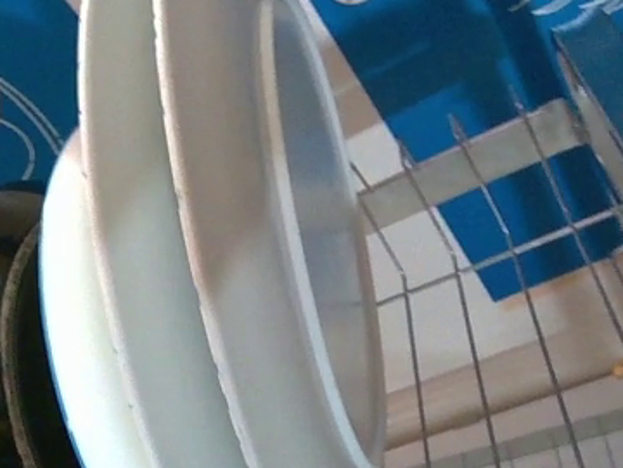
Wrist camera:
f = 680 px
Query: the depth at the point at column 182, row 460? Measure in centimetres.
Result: 14.7 centimetres.
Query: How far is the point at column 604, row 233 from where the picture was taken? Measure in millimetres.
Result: 543 millimetres from the camera.
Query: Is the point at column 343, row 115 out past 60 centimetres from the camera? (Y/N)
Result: N.
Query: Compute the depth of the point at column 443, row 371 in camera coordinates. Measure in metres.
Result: Somewhere near 0.640 metres.
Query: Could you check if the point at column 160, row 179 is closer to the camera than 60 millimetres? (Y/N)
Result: N.
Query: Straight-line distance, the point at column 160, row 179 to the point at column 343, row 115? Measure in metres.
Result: About 0.332 metres apart.
